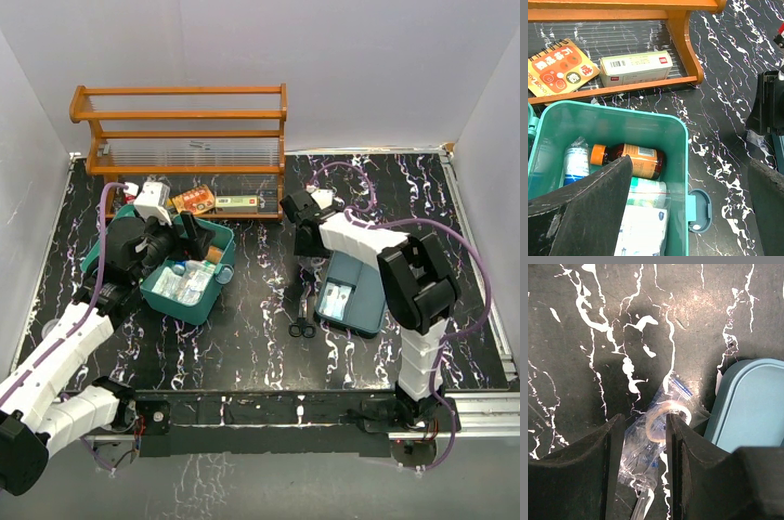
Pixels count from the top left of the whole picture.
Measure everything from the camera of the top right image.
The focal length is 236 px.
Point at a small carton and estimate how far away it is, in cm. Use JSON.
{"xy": [636, 67], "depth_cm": 37.5}
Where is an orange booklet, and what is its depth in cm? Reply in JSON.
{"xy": [555, 64], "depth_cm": 37.4}
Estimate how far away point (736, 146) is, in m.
0.45
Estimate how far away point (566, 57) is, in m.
0.39
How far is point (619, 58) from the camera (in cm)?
36.9
